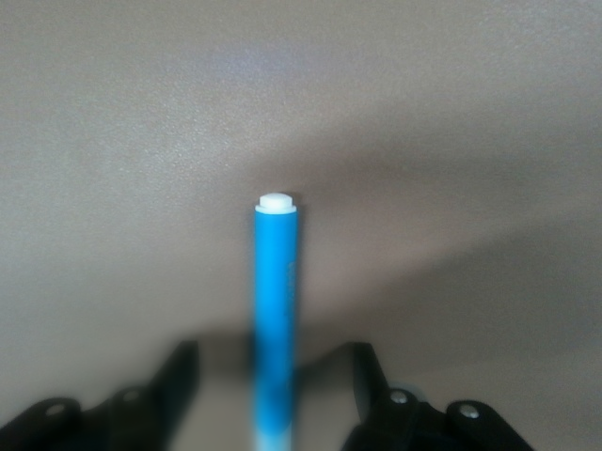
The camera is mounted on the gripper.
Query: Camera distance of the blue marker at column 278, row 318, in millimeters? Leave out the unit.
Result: 142
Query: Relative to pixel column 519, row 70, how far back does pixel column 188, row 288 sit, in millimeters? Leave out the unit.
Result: 22
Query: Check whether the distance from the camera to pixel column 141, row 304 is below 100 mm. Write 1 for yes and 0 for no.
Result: 0
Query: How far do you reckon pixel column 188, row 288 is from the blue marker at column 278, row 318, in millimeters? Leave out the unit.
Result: 41
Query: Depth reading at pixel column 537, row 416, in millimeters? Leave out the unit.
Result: 155
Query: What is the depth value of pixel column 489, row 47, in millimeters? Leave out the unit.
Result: 129
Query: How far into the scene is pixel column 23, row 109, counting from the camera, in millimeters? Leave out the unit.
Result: 142
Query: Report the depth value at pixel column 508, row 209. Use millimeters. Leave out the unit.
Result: 139
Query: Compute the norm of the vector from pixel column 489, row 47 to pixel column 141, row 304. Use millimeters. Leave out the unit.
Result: 169
